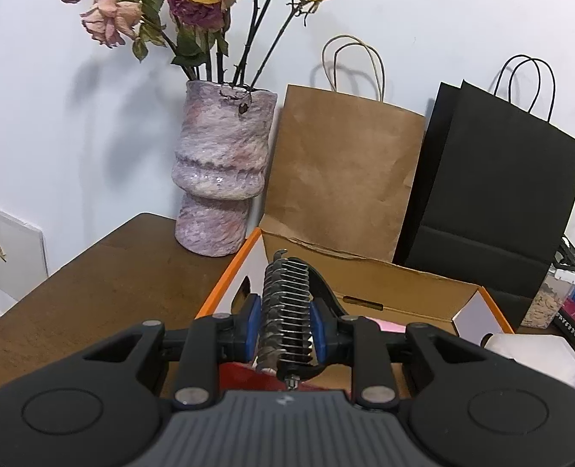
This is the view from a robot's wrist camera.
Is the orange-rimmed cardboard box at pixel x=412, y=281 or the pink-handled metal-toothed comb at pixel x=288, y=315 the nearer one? The pink-handled metal-toothed comb
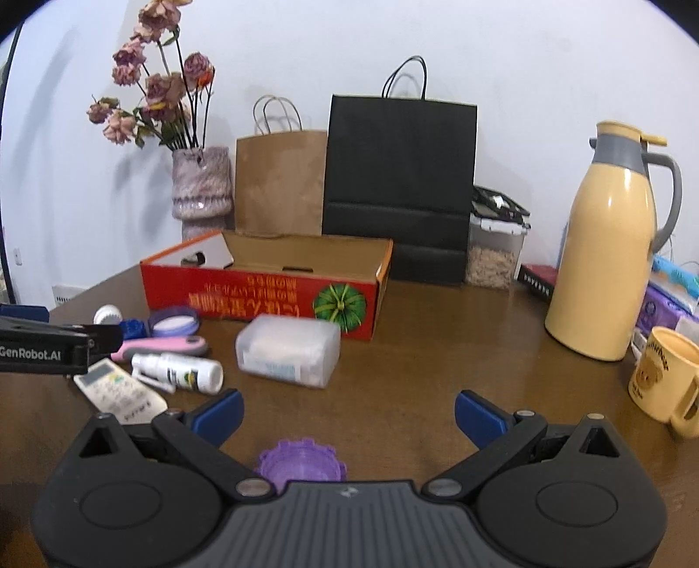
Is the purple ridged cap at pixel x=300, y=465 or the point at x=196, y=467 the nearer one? The point at x=196, y=467
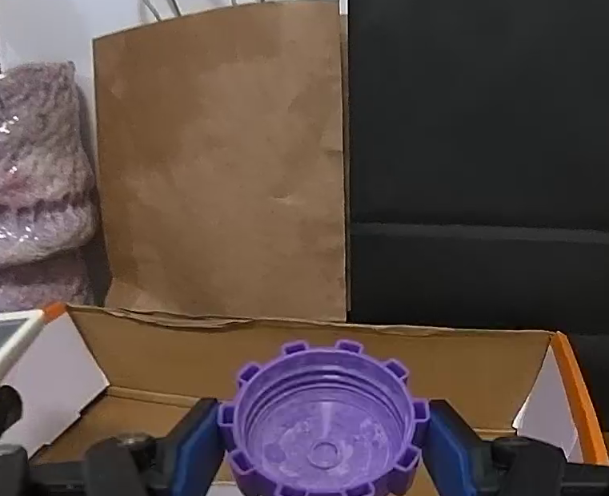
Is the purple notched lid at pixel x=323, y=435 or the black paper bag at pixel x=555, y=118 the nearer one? The purple notched lid
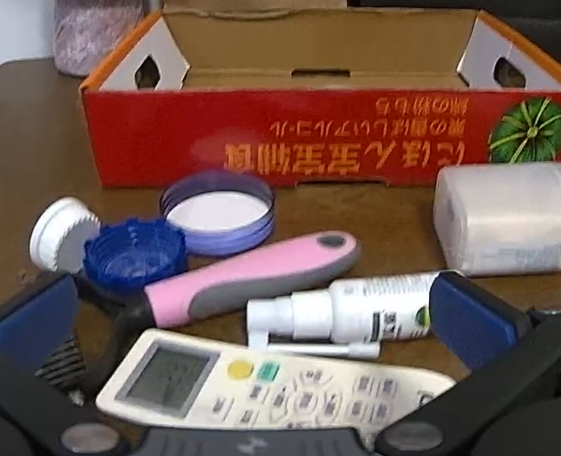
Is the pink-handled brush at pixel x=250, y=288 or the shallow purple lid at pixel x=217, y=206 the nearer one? The pink-handled brush
